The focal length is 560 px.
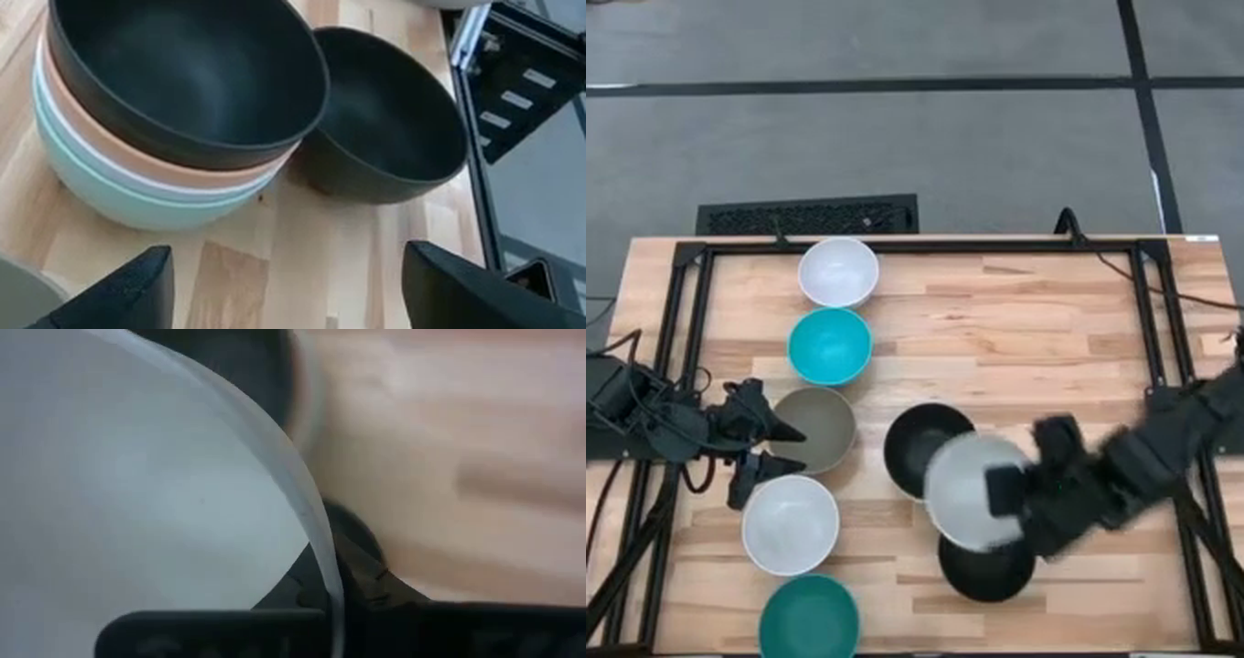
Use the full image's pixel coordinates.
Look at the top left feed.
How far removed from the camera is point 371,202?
416 millimetres

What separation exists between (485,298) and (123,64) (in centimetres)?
28.8

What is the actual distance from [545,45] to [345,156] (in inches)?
19.02

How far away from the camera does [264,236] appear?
38.6 centimetres

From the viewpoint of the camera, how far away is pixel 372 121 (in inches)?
19.05

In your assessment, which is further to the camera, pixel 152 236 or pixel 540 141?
pixel 540 141

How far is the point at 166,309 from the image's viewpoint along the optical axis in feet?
0.315

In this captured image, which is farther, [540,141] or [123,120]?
[540,141]

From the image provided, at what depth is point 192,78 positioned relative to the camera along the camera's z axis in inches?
13.66

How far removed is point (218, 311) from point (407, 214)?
0.647 ft

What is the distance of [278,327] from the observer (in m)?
0.347

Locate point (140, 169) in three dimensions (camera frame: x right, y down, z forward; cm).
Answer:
(-7.3, 0.3, 25.9)

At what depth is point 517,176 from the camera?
1987mm

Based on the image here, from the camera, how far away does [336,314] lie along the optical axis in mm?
375

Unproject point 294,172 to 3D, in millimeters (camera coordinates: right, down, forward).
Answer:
(-1, 7, 436)

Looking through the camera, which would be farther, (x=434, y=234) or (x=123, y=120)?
(x=434, y=234)

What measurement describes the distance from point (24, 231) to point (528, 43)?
0.655m
